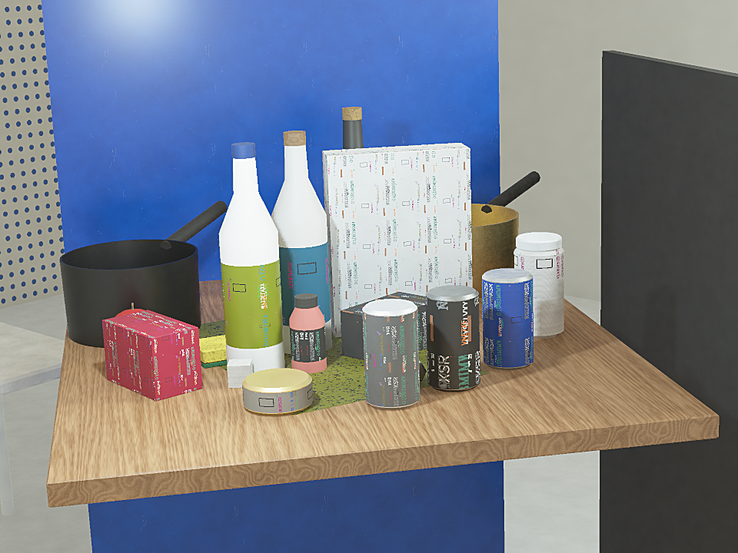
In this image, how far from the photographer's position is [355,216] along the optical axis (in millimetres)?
1862

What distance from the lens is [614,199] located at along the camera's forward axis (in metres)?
2.303

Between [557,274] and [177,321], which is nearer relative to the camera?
[177,321]

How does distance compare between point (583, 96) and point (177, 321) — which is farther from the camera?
point (583, 96)

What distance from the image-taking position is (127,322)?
1710 mm

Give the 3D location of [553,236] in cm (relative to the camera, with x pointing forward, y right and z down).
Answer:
(184.8, 25.5, -5.5)

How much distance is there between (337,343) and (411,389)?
296mm

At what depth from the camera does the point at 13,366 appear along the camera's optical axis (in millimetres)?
2669

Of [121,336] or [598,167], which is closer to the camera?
[121,336]

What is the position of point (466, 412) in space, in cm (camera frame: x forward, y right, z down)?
(158.0, 11.5, 16.1)

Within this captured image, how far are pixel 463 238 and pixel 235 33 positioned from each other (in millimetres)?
635

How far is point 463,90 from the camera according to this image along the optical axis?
236.8 cm

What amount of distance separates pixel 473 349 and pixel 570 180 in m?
3.164

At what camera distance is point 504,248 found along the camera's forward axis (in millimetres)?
2090

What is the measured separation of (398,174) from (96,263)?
50.2 cm

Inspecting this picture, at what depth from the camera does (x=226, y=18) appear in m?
2.264

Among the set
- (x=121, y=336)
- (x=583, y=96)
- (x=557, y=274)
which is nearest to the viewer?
(x=121, y=336)

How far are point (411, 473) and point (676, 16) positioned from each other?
2.348m

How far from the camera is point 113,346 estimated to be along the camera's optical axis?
5.633 ft

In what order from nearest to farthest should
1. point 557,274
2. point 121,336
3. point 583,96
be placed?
point 121,336
point 557,274
point 583,96

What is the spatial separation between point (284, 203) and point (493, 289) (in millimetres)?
306

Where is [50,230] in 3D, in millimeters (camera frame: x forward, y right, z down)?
(5045, -1205, -176)

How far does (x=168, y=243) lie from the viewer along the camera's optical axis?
203.5 cm
